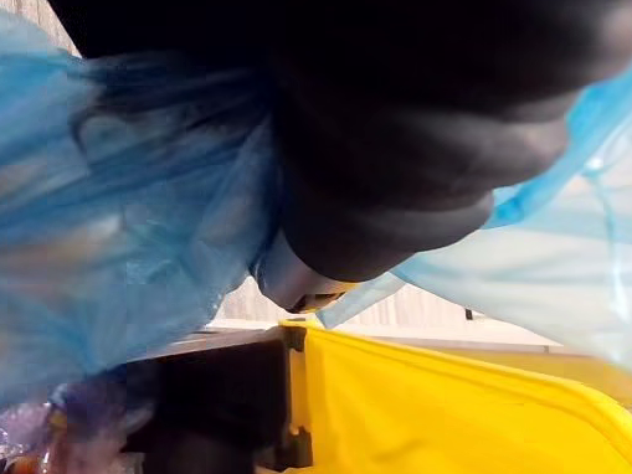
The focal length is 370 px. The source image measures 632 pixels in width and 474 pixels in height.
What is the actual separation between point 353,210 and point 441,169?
0.061ft

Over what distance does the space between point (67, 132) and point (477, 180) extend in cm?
9.2

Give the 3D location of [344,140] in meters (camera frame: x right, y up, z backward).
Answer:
(0.005, 0.016, -0.064)

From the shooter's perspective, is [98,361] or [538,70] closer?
[538,70]

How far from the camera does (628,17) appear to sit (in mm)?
48

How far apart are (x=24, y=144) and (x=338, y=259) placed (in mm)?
82

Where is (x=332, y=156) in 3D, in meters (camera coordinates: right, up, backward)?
(0.003, 0.014, -0.068)

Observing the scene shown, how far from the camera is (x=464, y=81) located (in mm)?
52

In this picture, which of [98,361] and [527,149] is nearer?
[527,149]

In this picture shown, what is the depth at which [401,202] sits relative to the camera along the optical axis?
69 mm

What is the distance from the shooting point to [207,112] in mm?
84

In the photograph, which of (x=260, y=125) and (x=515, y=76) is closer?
(x=515, y=76)

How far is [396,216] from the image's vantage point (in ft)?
0.24

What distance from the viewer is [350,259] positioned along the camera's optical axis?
0.271 ft

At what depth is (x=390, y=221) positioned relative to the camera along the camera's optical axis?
0.239 feet

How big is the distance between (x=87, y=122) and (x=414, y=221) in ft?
0.26

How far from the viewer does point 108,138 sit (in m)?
0.09

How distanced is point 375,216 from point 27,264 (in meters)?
0.09

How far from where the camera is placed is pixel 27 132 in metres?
0.09

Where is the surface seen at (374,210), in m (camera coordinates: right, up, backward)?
(0.011, 0.005, -0.072)
